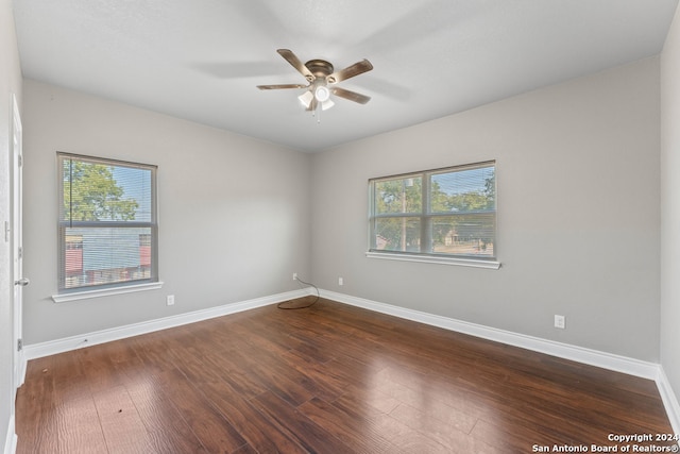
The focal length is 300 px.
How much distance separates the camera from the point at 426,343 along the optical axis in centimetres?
316

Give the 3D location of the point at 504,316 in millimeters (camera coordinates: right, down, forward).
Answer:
(1763, 959, 3170)

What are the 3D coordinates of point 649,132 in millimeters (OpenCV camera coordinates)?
(2519, -769, 2400)

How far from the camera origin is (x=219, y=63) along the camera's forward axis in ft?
8.11

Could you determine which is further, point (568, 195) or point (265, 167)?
point (265, 167)

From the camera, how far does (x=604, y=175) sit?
102 inches

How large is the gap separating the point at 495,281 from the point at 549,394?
1236 mm

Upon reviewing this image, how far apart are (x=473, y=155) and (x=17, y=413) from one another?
4.47m

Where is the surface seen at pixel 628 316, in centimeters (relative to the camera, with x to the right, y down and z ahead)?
(244, 75, 249)

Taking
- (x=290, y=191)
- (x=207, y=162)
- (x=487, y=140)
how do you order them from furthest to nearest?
(x=290, y=191) → (x=207, y=162) → (x=487, y=140)

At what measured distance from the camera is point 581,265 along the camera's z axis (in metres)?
2.71

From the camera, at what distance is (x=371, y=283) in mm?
4438

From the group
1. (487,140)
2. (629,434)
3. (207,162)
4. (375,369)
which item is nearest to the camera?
(629,434)

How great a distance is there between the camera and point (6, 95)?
1598 millimetres

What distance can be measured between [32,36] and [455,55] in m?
3.15

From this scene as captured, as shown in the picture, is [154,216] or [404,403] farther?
[154,216]

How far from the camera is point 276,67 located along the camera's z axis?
2.54 m

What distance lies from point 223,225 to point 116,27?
8.28ft

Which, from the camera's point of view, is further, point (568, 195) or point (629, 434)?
point (568, 195)

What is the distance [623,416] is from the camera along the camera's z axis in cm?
195

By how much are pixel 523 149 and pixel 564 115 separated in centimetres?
43

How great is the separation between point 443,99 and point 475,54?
2.65 ft

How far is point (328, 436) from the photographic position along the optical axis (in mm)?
1788
